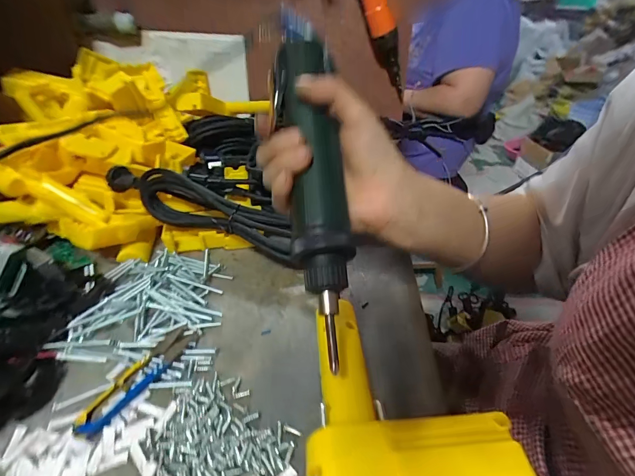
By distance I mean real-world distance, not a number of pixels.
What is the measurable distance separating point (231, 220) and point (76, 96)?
12.92 inches

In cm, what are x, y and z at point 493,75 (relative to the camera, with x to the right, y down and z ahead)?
(49.3, -45.8, 94.3)

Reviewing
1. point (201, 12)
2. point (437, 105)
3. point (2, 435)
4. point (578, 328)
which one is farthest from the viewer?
point (437, 105)

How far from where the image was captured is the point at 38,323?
294mm

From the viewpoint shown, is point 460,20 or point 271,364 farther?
point 460,20

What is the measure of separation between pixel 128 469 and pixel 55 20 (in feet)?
2.132

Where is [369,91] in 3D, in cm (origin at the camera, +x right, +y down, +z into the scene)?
(10.8, -30.4, 69.6)

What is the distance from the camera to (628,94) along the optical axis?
22.4 centimetres

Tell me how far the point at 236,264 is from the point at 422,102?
741 millimetres

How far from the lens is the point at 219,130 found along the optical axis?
1.755 ft

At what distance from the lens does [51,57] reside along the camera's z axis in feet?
1.888

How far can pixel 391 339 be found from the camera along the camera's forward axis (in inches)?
11.99

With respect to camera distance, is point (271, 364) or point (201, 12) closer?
point (271, 364)

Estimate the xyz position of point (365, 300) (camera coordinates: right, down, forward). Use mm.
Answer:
(48, 63, 338)

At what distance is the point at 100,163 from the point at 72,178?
50mm

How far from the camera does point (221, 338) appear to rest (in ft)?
0.990

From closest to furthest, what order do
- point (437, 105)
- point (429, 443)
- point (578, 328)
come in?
point (429, 443), point (578, 328), point (437, 105)

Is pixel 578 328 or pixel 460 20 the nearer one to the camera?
pixel 578 328

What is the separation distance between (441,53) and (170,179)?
3.112 ft

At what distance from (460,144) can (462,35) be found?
31.5cm

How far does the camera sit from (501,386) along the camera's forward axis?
1.212ft

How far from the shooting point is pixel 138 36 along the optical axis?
0.557m

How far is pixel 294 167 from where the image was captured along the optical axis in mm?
217
